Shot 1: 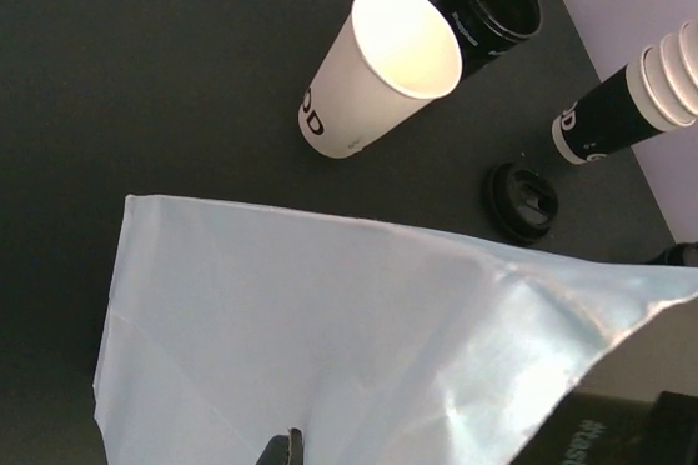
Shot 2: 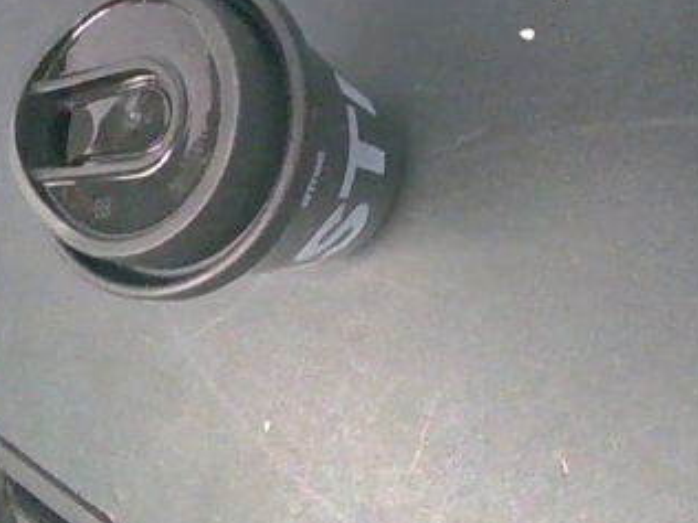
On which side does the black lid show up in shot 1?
Right
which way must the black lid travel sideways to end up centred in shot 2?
Right
